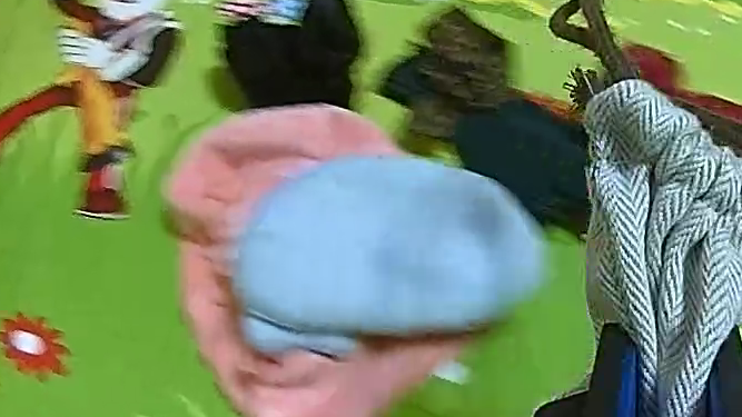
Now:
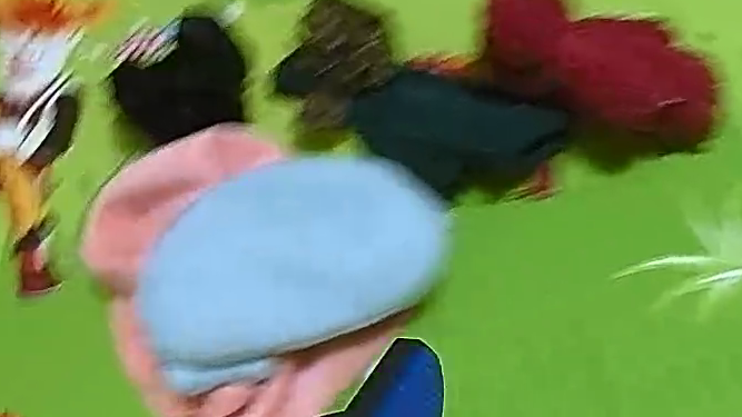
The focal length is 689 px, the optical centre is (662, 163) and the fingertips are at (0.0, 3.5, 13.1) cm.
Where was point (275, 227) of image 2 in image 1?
[391, 215]
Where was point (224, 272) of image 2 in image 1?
[331, 245]
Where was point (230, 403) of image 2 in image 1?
[299, 370]
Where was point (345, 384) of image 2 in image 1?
[413, 379]
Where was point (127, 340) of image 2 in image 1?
[196, 284]
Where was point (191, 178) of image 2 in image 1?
[297, 147]
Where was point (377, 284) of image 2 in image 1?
[483, 294]
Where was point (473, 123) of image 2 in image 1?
[574, 165]
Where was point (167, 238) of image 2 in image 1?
[272, 197]
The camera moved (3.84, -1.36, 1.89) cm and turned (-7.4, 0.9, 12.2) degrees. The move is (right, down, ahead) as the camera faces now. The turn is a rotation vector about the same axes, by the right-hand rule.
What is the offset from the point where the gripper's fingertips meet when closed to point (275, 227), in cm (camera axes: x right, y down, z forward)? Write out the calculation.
In image 1: (391, 215)
Lens distortion: too large to triangulate
Estimated depth: about 21.9 cm
Right of the camera: about -13.9 cm
Down from the camera: about 2.3 cm
From the fingertips = (right, down, depth) - fingertips = (-13.9, 2.3, 21.9) - (0.0, 3.5, 13.1) = (-13.9, -1.2, 8.8) cm
Is that point where the fingertips would close? no
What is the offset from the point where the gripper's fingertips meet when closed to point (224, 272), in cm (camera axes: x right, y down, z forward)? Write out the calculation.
In image 1: (331, 245)
Lens distortion: too large to triangulate
Estimated depth: about 19.8 cm
Right of the camera: about -14.9 cm
Down from the camera: about 3.7 cm
From the fingertips = (right, down, depth) - fingertips = (-14.9, 3.7, 19.8) - (0.0, 3.5, 13.1) = (-14.9, 0.2, 6.7) cm
Is that point where the fingertips would close? no
